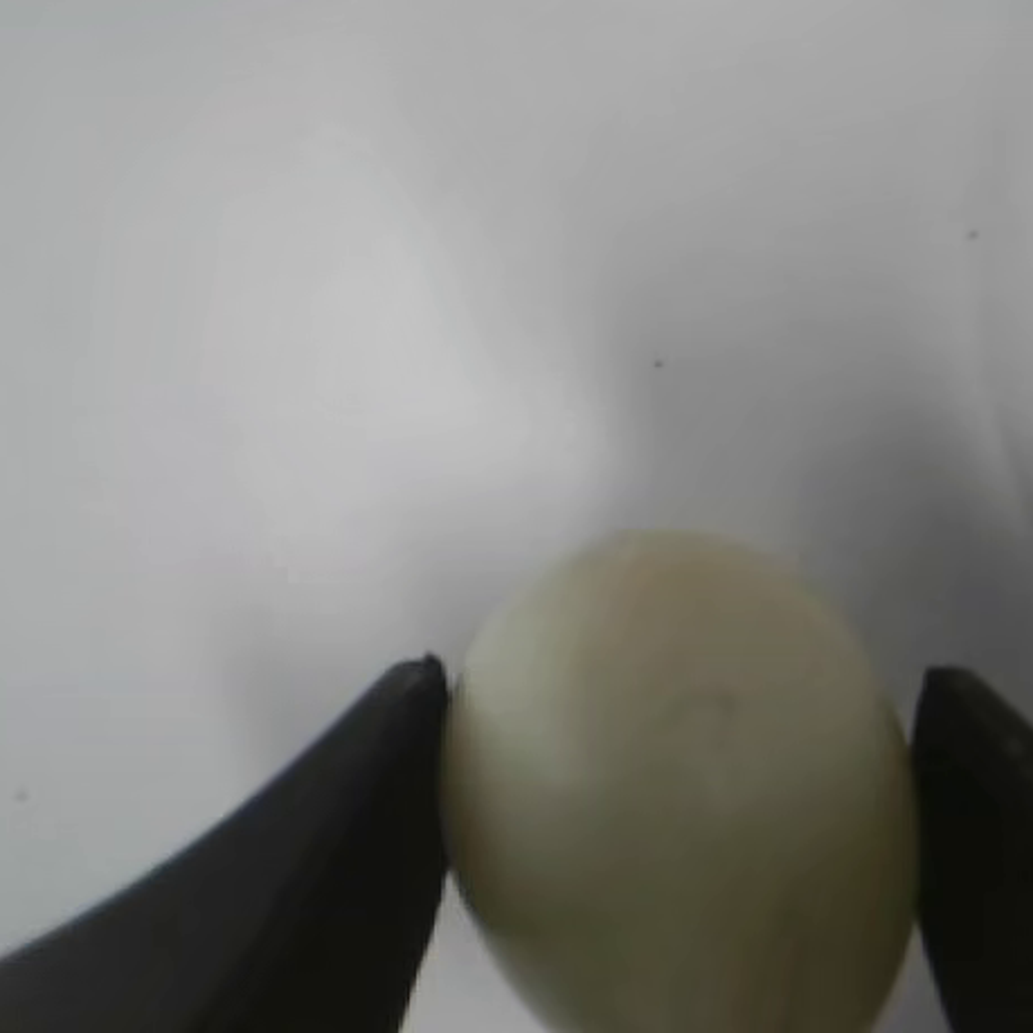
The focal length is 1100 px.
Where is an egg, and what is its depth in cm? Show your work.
Pixel: (678, 795)
Edges: (442, 783), (910, 783)
Span in pixels = 910 − 442 = 468 px
True span ≈ 4.4 cm
Depth = focal length × true span ÷ span in pixels = 1100 × 4.4 ÷ 468 = 10.3 cm
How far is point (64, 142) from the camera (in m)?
0.154
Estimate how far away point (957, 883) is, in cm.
10.3
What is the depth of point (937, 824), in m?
0.108
